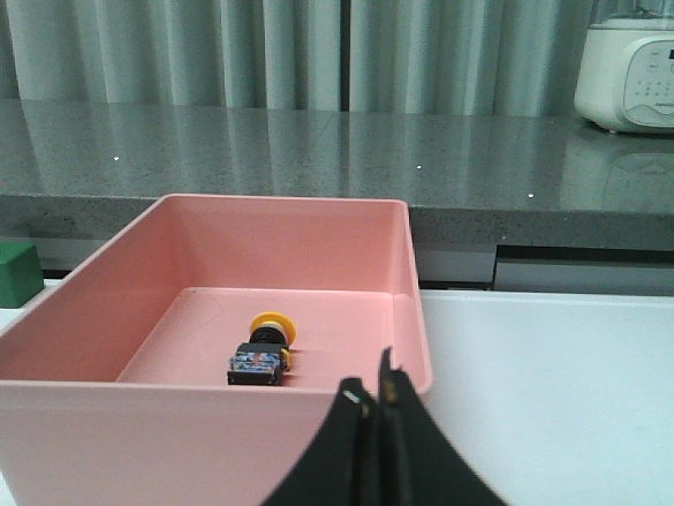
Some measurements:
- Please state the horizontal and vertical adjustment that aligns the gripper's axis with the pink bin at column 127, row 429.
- Left 12.5 cm, down 11.0 cm
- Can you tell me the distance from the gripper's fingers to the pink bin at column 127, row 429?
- Around 21.9 cm
